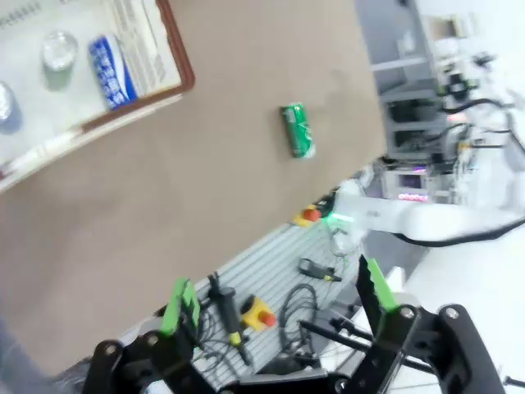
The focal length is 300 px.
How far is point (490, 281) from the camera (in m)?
2.69
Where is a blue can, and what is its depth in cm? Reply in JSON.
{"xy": [110, 67], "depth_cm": 40.7}
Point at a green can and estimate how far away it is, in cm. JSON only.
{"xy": [294, 112], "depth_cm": 66.7}
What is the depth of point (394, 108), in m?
2.73
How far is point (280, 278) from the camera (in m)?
0.94
